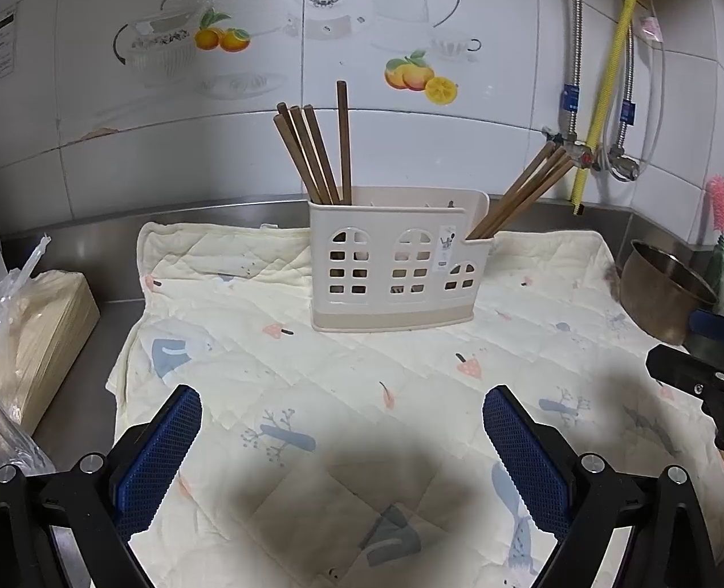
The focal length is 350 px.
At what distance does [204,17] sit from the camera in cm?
27.4

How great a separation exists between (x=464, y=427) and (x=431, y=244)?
173 mm

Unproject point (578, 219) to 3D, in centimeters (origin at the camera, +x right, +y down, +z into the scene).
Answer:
(37.8, -12.8, 51.7)

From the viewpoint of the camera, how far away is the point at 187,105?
12.94 inches

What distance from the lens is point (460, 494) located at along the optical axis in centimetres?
22.2

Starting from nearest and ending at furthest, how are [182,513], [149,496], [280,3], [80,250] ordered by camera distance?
1. [149,496]
2. [182,513]
3. [280,3]
4. [80,250]

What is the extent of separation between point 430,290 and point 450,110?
24.2 centimetres

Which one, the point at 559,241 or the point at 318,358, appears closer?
the point at 318,358

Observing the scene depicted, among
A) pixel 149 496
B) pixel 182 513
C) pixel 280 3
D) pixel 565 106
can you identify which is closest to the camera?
pixel 149 496

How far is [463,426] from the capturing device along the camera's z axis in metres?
0.277

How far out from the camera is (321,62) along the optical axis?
1.117 feet

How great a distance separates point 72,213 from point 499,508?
0.580 metres

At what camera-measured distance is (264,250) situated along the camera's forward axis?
0.396 metres

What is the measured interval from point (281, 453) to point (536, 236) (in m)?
0.471

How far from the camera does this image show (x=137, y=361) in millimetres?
285

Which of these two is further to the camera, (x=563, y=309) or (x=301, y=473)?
(x=563, y=309)

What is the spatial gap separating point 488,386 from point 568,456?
0.262 meters

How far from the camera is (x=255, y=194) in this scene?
1.344ft

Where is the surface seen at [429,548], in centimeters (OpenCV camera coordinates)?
(4.7, 16.9, 18.5)

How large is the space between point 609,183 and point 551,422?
50.1 cm

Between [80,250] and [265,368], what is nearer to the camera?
[265,368]

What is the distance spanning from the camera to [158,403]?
0.263 meters

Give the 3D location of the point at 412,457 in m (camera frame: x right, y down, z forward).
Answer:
(0.041, 0.127, 0.251)
